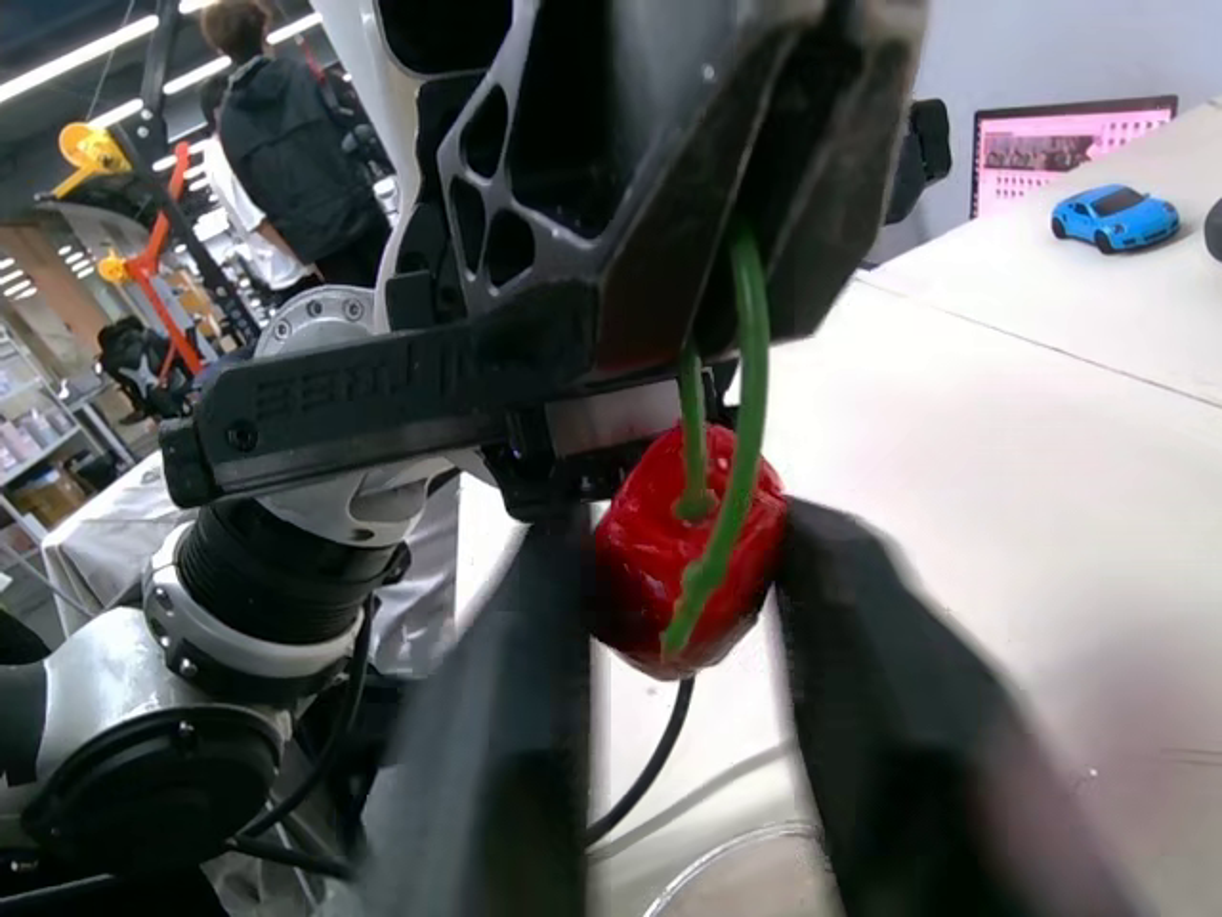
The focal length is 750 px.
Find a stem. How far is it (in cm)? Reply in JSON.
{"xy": [697, 501], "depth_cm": 7.9}
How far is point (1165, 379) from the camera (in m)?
0.353
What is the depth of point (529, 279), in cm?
7.3
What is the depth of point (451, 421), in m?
0.097
